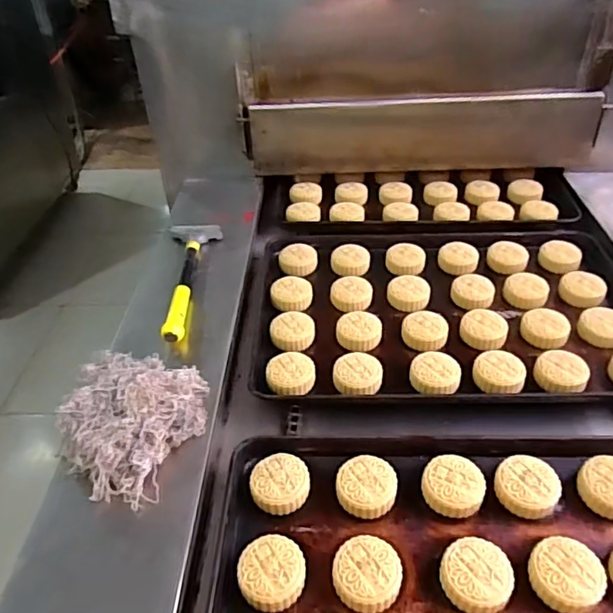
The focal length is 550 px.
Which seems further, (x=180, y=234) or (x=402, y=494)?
(x=180, y=234)

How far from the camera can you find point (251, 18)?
1014 millimetres

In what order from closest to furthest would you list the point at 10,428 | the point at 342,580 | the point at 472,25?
1. the point at 342,580
2. the point at 472,25
3. the point at 10,428

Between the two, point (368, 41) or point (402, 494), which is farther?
point (368, 41)

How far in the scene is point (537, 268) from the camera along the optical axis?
969mm

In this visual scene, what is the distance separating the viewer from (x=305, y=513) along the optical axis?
2.047 ft

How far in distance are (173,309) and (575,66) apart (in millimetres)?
863

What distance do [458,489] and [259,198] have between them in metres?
0.742

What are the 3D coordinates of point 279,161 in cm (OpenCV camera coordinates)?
(-5.5, -29.7, 112.7)

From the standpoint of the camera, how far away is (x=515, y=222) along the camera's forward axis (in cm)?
107.7

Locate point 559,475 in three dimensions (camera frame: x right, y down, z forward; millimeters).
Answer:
(285, 190, 620)

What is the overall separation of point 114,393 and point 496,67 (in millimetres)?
910

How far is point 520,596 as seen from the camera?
544 mm

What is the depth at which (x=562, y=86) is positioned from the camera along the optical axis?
1054mm

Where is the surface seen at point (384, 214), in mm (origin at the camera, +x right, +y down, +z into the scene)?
(155, -184, 1098)

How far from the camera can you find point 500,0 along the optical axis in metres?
0.986

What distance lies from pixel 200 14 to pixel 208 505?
0.850 metres

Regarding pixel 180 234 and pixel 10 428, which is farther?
pixel 10 428

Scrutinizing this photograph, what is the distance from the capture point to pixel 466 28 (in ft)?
3.351

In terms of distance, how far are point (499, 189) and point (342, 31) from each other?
44.8cm

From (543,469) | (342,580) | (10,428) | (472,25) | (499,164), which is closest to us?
(342,580)

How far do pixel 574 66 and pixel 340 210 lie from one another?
51.0 cm

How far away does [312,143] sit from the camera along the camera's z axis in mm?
1111
